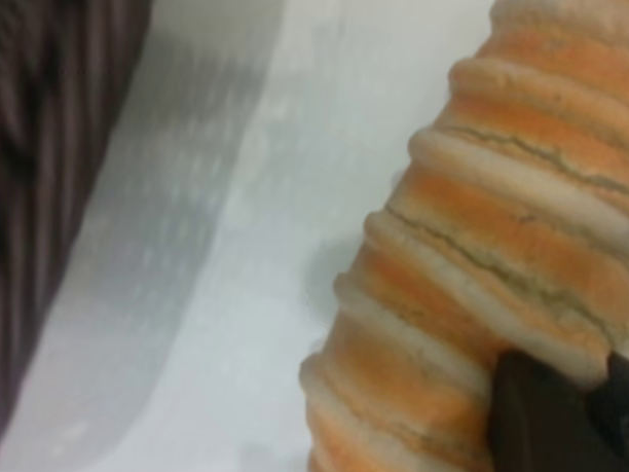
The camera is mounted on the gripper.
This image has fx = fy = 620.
Prompt: So how far is the spot at pixel (197, 418) from the spot at pixel (433, 47) (centimetres)? A rough figure will do. Return JSON.
Response: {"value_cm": 13}

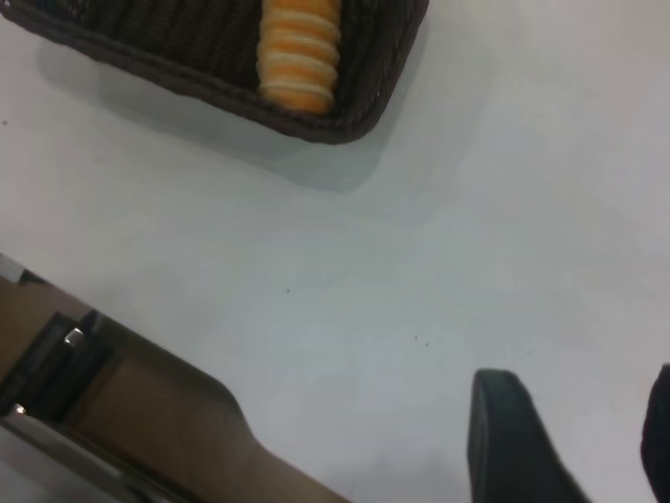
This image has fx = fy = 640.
Prompt: So how far is the basket at (360, 94) from the bread at (300, 52) (centimetres)? A rough figure will do. Return JSON.
Response: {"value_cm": 6}

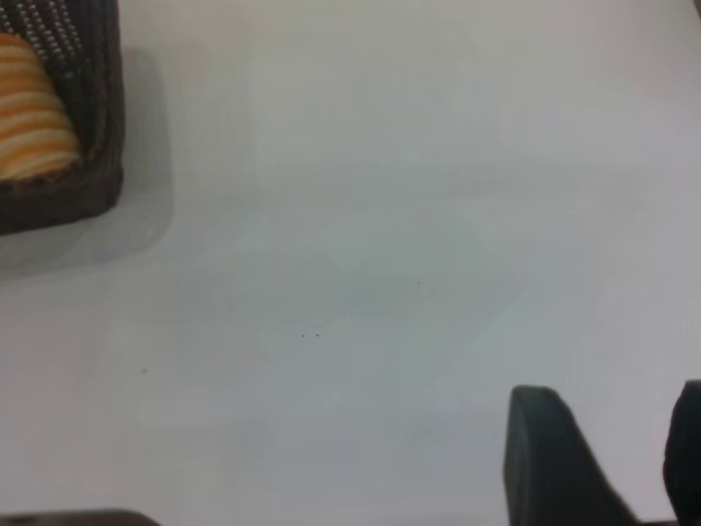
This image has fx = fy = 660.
Prompt: So how far is the basket at (99, 110) from the bread at (33, 110) (centimetres)? A rough figure will do. Return JSON.
Response: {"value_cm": 8}

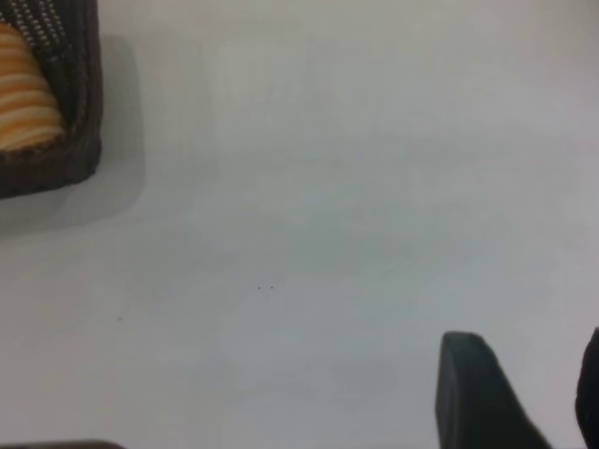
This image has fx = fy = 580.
Prompt: So how far is the spot at pixel (212, 333) from the spot at pixel (507, 412) (centimetres)? A rough figure will do. Return JSON.
Response: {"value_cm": 35}

